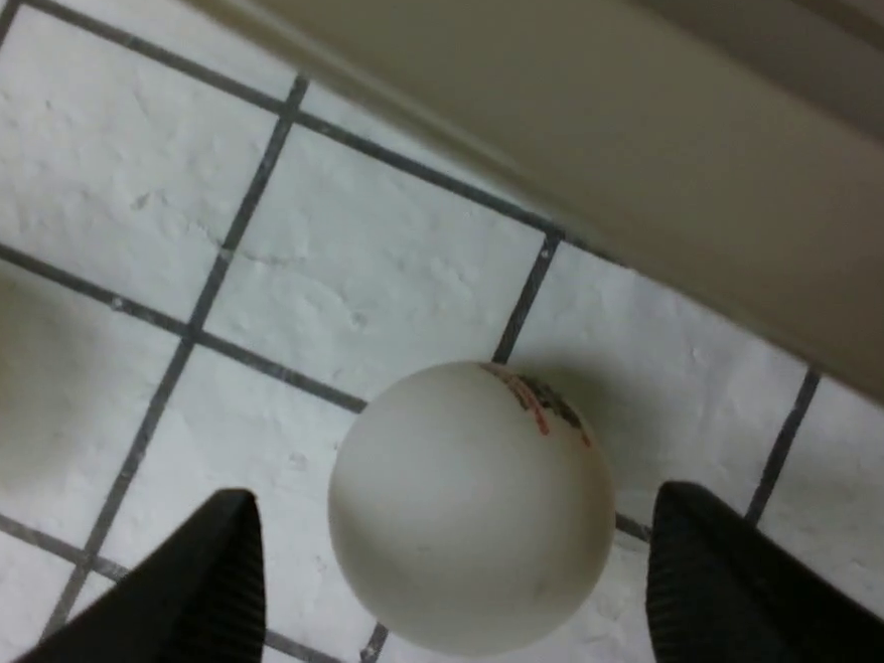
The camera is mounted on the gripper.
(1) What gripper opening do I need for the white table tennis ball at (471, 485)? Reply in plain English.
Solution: 1.5 inches wide.
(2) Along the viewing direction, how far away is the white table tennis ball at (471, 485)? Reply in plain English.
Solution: I'd estimate 4.4 inches.
